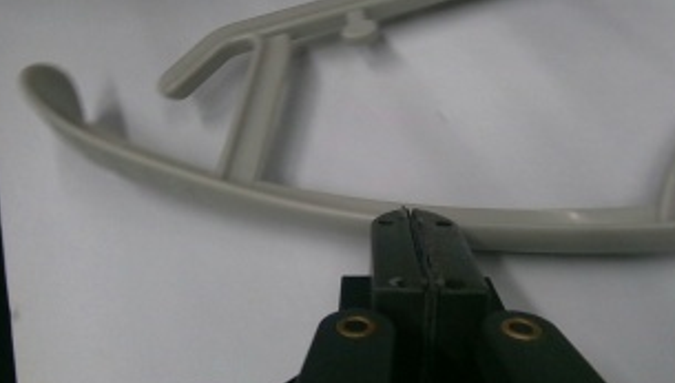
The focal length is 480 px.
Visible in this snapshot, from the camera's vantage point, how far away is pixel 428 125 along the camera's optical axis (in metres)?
0.134

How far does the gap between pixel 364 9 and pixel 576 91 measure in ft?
0.226

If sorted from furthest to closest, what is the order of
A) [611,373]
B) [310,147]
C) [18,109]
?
1. [18,109]
2. [310,147]
3. [611,373]

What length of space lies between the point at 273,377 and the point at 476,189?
6.7cm

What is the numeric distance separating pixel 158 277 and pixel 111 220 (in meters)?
0.026

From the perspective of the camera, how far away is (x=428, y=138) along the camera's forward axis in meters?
0.132

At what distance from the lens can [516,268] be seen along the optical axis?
98 mm

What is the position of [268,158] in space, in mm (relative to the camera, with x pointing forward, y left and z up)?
(139, 19, 9)

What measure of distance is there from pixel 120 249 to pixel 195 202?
0.027m

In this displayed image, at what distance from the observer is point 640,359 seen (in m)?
0.096

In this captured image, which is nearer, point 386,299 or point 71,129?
point 386,299

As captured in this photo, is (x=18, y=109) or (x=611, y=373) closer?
(x=611, y=373)

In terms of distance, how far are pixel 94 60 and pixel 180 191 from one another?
3.09 inches

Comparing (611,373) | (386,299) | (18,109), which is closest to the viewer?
(386,299)

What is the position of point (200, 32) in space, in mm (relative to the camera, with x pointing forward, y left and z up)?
(172, 47, 55)

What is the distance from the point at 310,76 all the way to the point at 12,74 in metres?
0.117

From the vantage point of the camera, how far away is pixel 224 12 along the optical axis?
0.571 feet

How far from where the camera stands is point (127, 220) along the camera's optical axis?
0.142 metres

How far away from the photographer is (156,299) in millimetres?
128

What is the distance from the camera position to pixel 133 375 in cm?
12.0

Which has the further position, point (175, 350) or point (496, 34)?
point (496, 34)

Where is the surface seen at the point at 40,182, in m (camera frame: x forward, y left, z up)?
(0.157, 0.094, 0.003)

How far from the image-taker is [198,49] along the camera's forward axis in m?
0.162
